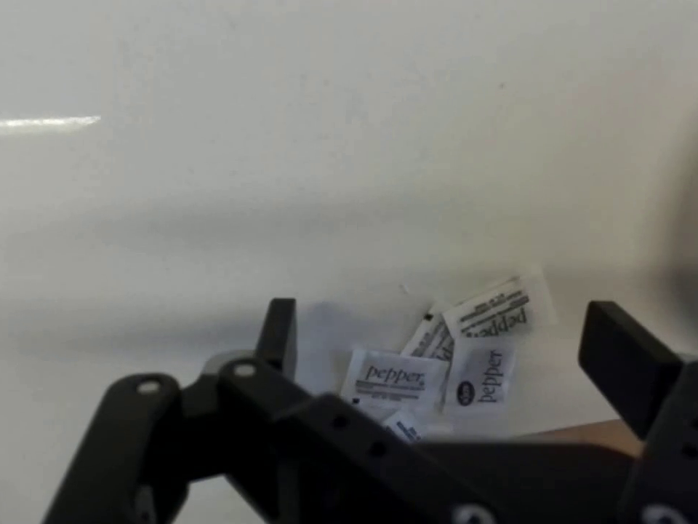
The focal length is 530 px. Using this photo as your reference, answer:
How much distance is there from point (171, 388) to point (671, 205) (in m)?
0.175

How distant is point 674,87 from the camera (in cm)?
17.2

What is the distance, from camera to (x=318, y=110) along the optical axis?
160 mm

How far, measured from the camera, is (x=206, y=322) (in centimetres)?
18.3

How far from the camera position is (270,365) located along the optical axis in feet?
0.405

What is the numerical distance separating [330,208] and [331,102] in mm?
33

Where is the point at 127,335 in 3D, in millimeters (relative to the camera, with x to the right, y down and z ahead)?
(-76, 25, 182)

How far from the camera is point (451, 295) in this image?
0.192m

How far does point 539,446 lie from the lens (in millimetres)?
95

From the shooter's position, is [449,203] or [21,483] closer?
[449,203]

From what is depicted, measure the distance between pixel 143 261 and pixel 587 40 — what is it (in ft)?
0.504

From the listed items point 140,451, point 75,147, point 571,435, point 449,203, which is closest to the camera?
point 140,451

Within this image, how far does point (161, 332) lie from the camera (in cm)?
18.3

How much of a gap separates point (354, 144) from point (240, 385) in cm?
8.7

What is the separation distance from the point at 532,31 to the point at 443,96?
0.031m

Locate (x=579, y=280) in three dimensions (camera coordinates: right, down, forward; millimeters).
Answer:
(84, 7, 196)

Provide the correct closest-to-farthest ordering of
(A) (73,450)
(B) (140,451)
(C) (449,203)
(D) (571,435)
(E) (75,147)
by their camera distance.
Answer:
(B) (140,451) < (E) (75,147) < (C) (449,203) < (A) (73,450) < (D) (571,435)

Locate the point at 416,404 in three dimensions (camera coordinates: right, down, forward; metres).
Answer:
(0.026, 0.056, 0.209)

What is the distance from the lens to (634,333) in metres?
0.136

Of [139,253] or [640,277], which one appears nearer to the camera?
[139,253]

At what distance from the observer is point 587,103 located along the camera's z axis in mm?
170

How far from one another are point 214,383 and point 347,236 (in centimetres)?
7.5

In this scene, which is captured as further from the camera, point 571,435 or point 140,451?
point 571,435
